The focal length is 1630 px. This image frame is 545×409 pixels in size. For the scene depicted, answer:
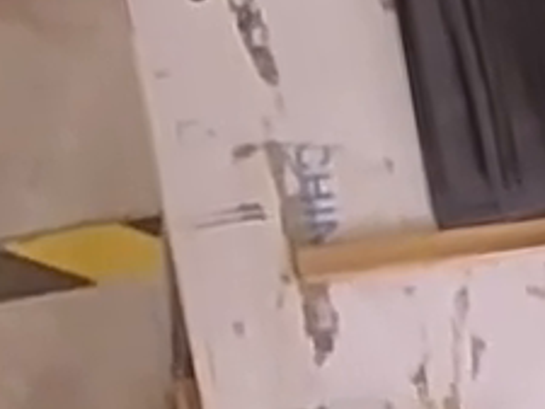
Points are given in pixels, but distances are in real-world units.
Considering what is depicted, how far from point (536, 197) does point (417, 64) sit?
69mm

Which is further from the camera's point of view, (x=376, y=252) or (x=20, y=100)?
(x=20, y=100)

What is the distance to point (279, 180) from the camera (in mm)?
604

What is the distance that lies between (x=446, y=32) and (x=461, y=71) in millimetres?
17

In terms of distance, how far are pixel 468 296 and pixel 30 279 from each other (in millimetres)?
868

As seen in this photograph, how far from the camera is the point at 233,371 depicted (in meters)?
0.57

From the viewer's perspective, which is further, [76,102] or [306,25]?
[76,102]

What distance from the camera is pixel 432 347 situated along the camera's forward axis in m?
0.58

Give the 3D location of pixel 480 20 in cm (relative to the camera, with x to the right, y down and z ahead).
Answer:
(7.8, -6.9, 60.9)

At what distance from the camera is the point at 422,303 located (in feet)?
1.91

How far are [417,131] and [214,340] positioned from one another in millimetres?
109

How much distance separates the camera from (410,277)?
23.04 inches

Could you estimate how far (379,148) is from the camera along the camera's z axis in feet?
1.99

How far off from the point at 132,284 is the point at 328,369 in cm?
83.5

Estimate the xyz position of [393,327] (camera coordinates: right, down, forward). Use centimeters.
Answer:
(4.3, 4.4, 57.9)

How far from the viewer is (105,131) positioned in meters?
1.43

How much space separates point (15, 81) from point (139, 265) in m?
0.21

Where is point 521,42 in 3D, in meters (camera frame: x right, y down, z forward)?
(0.093, -0.060, 0.602)

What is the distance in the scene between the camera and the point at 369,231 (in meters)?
0.59

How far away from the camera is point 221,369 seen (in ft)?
1.88
